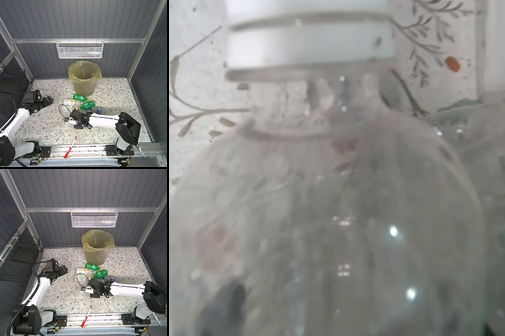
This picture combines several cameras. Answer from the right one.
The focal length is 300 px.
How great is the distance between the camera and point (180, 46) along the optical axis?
0.115 m

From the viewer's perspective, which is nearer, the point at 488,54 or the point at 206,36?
the point at 206,36

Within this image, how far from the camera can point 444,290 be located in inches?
3.62

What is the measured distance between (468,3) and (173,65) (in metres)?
0.143

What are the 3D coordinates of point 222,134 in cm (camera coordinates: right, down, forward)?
(-4.8, -1.4, 12.6)

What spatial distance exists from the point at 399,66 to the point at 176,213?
11.5 centimetres

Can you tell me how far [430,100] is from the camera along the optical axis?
151 millimetres

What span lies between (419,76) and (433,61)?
1.1cm

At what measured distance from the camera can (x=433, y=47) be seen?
0.479 feet

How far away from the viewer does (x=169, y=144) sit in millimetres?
122

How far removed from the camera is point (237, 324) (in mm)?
81

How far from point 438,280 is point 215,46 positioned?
0.113m

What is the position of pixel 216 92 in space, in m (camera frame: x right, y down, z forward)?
(-0.050, -0.030, 0.122)

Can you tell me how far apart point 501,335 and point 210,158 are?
0.121m

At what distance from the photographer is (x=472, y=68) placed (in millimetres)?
155

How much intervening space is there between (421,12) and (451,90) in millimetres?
41

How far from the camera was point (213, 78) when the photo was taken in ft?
0.396

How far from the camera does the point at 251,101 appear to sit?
0.416ft

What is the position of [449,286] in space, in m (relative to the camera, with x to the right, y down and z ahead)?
(0.033, 0.032, 0.094)
